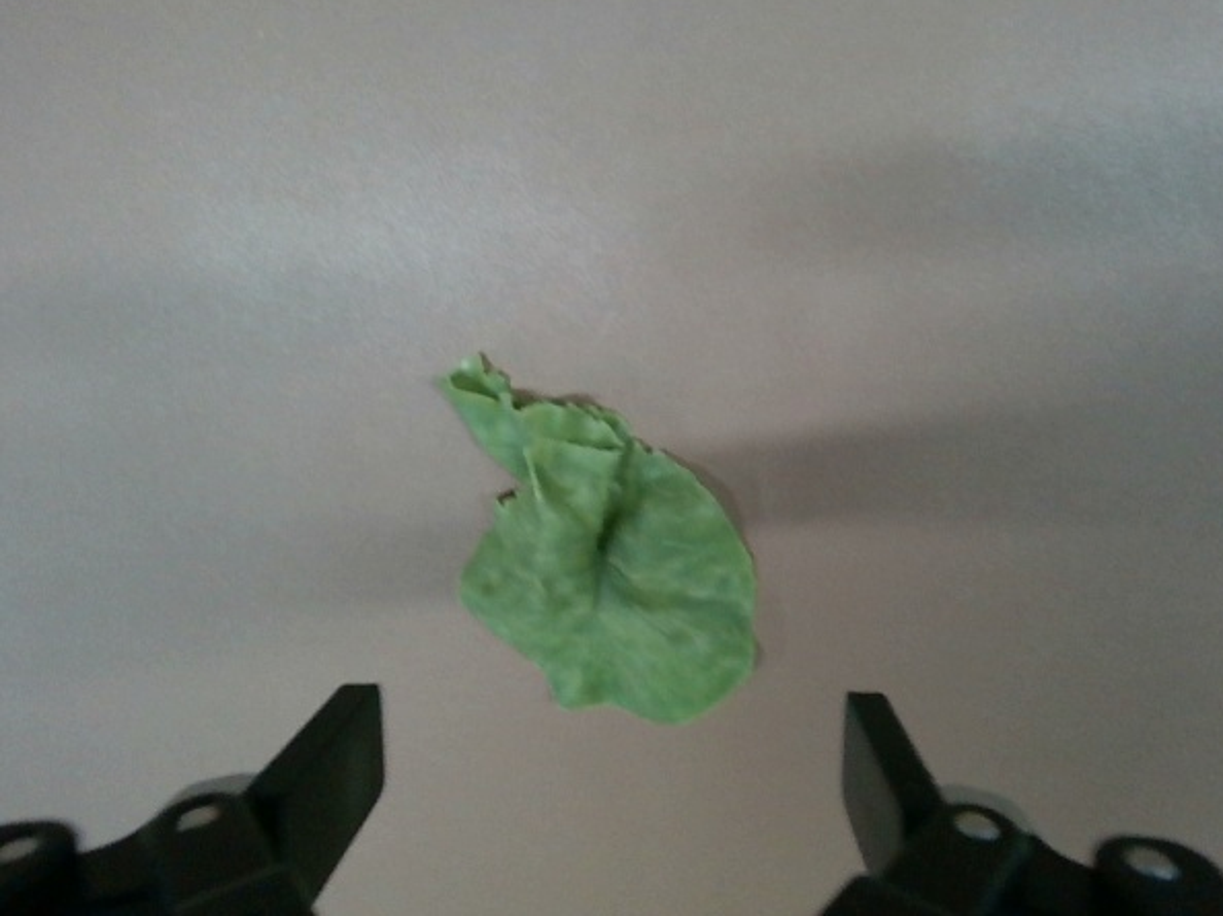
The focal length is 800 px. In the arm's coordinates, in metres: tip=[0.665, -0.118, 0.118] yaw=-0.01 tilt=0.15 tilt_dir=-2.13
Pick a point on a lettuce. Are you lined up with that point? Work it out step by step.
Lettuce: at (606, 569)
Where the gripper would land: (661, 540)
Error right in the image ≈ -0.019 m
Error up in the image ≈ -0.011 m
Image right, in the arm's axes = (cos(yaw), sin(yaw)) = (cos(-0.01), sin(-0.01)) = (1.000, -0.010)
Image up, in the arm's axes = (-sin(yaw), cos(yaw)) = (0.010, 1.000)
Move = error right × image right + error up × image up = -0.019 × (1.000, -0.010) + (-0.011) × (0.010, 1.000) = (-0.019, -0.011) m
New position = tip + move = (0.665, -0.118) + (-0.019, -0.011) = (0.646, -0.129) m
Length of the move = √((-0.019)² + (-0.011)²) = 0.022 m
Lined up (within 0.02 m)? 0.022 ≥ 0.02, so no
